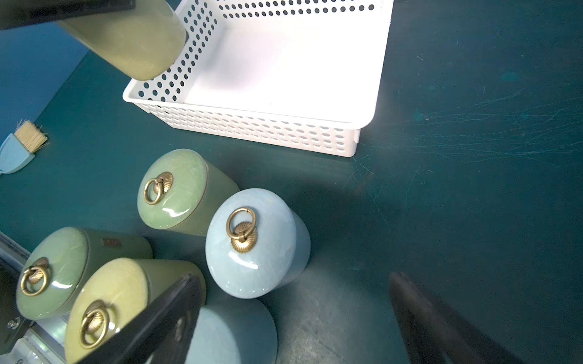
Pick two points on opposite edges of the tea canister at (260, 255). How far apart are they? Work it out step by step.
Physical size ~ 8.1 cm
Edges: (232, 195), (276, 288)
Size in the image = sqrt((276 - 232)**2 + (288 - 195)**2) = 103 px
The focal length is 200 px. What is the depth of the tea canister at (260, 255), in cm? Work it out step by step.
Distance from the camera = focal length * physical size / size in the image = 200 * 8.1 / 103 = 15.7 cm
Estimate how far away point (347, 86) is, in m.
0.308
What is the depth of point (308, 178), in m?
0.270
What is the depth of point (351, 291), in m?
0.215
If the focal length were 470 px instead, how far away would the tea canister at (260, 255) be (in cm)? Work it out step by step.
Distance from the camera = focal length * physical size / size in the image = 470 * 8.1 / 103 = 37.0 cm
